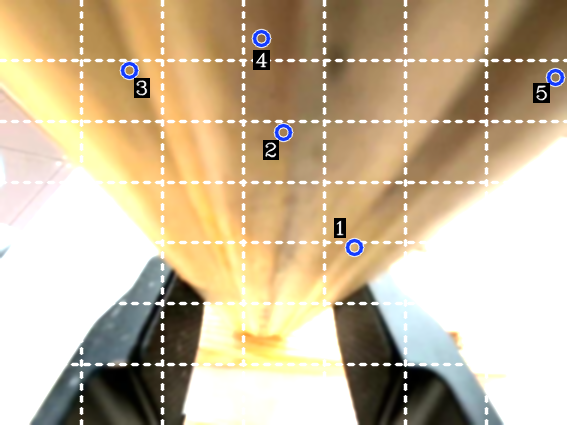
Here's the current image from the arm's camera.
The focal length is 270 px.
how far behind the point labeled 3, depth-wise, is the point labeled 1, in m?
About 0.022 m

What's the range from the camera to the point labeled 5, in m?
About 0.032 m

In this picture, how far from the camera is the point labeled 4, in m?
About 0.029 m

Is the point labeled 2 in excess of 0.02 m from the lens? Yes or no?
Yes

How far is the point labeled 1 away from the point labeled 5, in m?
About 0.037 m

